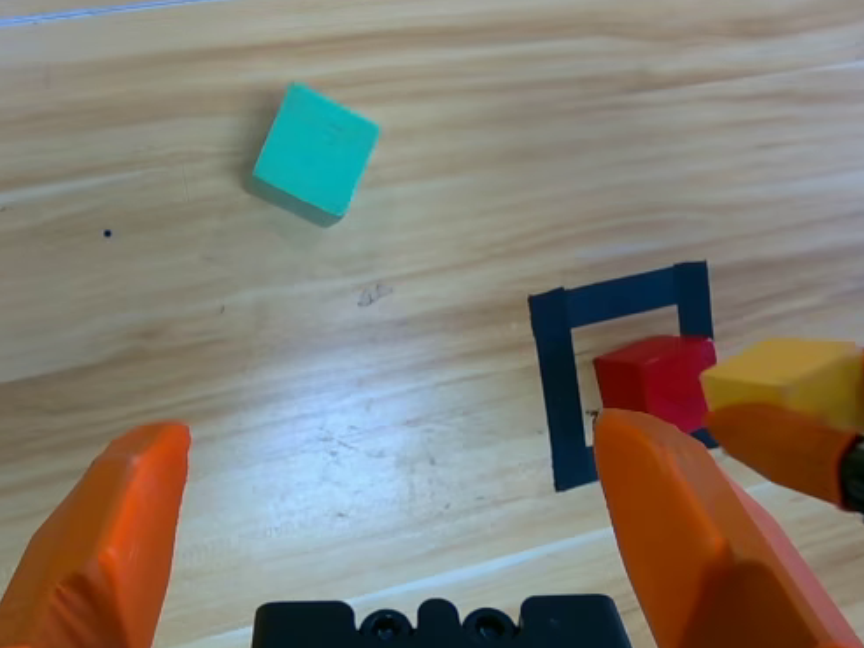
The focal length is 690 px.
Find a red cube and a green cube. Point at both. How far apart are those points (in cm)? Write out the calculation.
Red cube: at (652, 375), depth ≈ 31.7 cm
Green cube: at (318, 147), depth ≈ 27.2 cm
Offset in the image plane ≈ 17.6 cm
Depth offset = 31.7 − 27.2 = 4.5 cm
Total distance = √(offset in the image plane² + depth offset²) = √(17.6² + 4.5²) = 18.2 cm
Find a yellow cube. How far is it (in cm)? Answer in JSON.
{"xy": [808, 375], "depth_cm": 25.2}
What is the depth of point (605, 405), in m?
0.35
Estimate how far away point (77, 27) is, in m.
0.28
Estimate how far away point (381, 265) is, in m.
0.32
